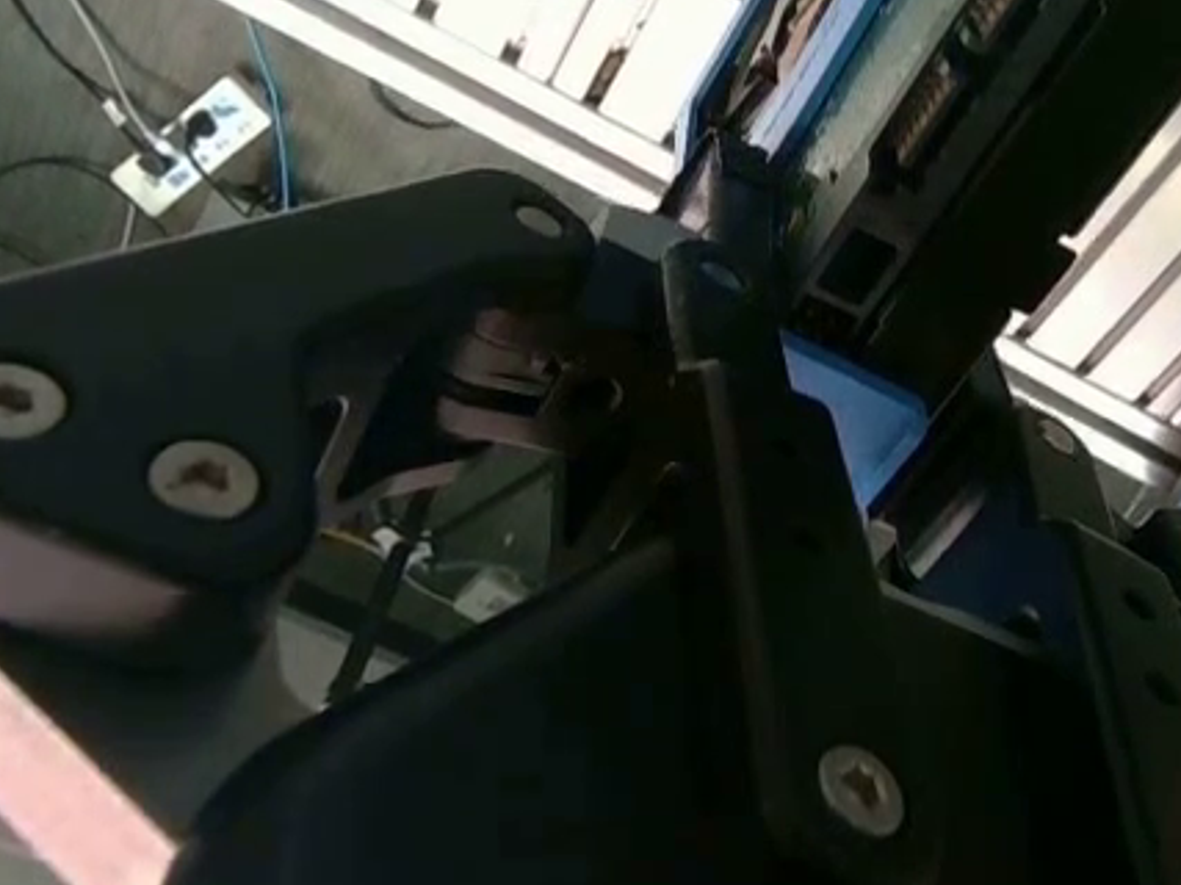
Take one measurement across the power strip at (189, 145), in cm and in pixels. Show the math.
Physical span ≈ 8.5 cm
Edges: (171, 124), (217, 179)
Apparent span = √((217 − 171)² + (179 − 124)²) = 72 px
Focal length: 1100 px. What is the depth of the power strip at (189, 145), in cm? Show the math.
Depth = focal length × physical span ÷ apparent span = 1100 × 8.5 ÷ 72 = 129.9 cm
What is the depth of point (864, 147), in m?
0.13
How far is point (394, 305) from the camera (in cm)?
9.0
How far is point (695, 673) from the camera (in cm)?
7.6
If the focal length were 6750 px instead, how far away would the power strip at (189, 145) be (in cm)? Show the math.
Depth = focal length × physical span ÷ apparent span = 6750 × 8.5 ÷ 72 = 796.9 cm
